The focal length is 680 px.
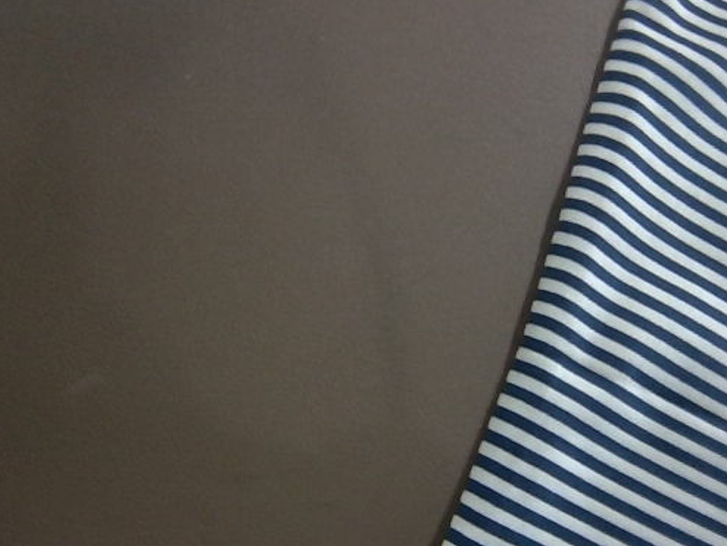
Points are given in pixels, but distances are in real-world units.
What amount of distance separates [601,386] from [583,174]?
0.056m

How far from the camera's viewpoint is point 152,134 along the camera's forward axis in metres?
0.172

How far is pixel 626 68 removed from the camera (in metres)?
0.188

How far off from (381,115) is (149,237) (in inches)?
2.63

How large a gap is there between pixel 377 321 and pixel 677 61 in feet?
0.361

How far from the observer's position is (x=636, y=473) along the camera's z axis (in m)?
0.172

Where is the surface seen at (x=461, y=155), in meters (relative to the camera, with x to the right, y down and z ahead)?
(0.026, -0.031, 0.181)

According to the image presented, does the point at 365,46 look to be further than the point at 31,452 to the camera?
Yes

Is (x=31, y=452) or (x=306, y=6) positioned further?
(x=306, y=6)

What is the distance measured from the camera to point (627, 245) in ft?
0.595

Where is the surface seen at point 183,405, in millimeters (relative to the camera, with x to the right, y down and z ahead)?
(-43, 32, 164)

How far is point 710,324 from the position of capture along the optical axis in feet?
0.595

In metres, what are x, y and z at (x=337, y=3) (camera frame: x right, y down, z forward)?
(-0.007, -0.071, 0.182)

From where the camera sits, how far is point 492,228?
0.587 feet

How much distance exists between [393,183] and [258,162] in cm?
3.5

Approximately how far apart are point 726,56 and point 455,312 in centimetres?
10.6

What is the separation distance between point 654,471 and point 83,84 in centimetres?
17.4

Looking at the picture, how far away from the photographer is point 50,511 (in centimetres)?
15.8

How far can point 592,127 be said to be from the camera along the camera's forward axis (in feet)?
0.609

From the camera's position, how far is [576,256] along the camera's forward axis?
178mm

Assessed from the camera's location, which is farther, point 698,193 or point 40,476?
point 698,193
